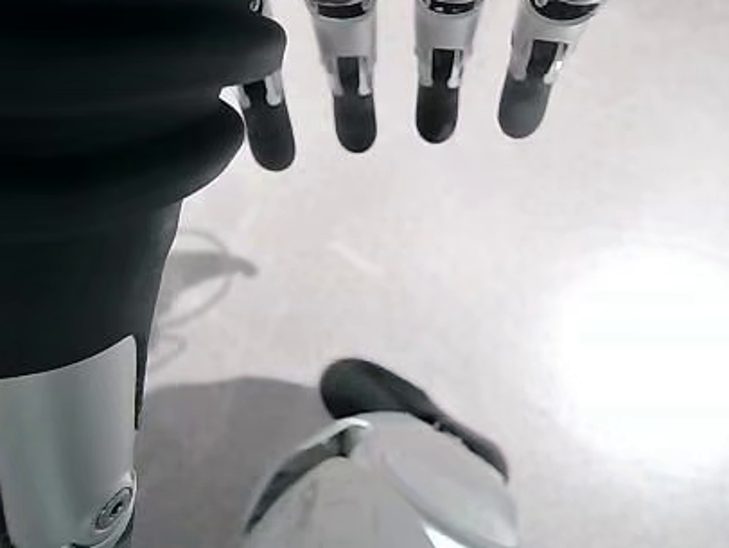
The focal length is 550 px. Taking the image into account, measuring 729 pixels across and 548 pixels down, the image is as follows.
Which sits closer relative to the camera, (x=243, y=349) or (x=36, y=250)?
(x=36, y=250)

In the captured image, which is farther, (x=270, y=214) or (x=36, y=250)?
(x=270, y=214)

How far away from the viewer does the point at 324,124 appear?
602 mm

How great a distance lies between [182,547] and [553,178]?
52.9 centimetres

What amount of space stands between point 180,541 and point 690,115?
0.674m

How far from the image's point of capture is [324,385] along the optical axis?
57.4 cm

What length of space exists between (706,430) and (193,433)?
503 mm

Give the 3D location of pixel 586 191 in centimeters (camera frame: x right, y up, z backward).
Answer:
(22.9, 8.5, -54.8)

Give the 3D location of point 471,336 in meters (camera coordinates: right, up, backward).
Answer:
(0.109, -0.062, -0.557)

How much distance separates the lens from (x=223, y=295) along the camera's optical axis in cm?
60.3

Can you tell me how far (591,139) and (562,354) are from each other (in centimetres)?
22.4

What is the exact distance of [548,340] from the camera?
1.783ft

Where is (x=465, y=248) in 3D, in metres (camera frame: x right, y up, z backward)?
(0.107, 0.027, -0.565)

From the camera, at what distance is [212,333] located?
1.975ft

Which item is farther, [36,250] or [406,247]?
[406,247]

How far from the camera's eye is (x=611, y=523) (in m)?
0.524

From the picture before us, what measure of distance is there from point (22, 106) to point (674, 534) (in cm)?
62.0

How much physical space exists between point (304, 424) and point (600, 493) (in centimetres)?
29.2

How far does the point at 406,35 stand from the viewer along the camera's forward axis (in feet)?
1.955

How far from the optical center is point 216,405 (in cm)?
59.7

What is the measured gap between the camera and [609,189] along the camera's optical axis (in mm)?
544
